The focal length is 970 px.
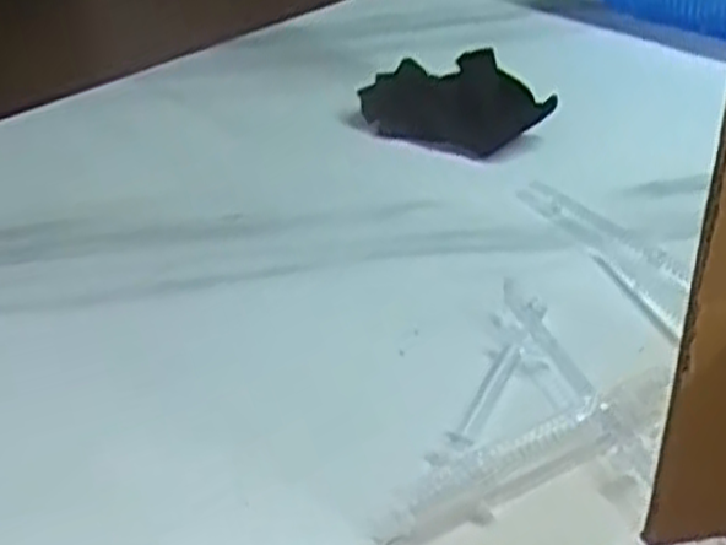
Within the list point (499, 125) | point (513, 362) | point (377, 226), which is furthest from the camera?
point (499, 125)

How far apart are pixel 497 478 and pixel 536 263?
170 mm

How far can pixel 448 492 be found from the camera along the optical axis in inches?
17.74

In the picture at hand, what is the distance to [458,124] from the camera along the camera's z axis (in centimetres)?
72.4

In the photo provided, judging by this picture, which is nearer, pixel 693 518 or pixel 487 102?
pixel 693 518

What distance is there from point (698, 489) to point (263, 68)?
1.674 ft

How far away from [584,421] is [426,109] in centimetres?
32.0

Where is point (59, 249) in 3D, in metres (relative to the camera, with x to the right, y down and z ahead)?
(-0.196, -0.015, 0.619)

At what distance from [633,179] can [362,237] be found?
0.604 ft

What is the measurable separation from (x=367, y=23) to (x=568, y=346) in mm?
415

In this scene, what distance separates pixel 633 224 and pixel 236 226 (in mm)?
258

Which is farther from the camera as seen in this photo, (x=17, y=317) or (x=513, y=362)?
(x=17, y=317)

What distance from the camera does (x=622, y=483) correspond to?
45.4cm

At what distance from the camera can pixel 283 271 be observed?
1.967ft

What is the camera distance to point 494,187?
66.9cm

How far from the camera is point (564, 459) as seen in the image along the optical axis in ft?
1.536

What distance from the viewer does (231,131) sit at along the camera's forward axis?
0.790 metres

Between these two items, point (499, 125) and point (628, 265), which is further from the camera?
point (499, 125)

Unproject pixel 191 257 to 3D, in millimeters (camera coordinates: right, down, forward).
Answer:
(-110, -10, 617)

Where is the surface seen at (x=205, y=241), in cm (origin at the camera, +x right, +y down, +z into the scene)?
(-10.3, -2.0, 62.8)

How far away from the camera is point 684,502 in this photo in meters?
0.393

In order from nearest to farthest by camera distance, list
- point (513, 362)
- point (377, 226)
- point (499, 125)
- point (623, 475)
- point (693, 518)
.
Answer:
point (693, 518) → point (623, 475) → point (513, 362) → point (377, 226) → point (499, 125)

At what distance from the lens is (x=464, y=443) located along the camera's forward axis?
473 mm
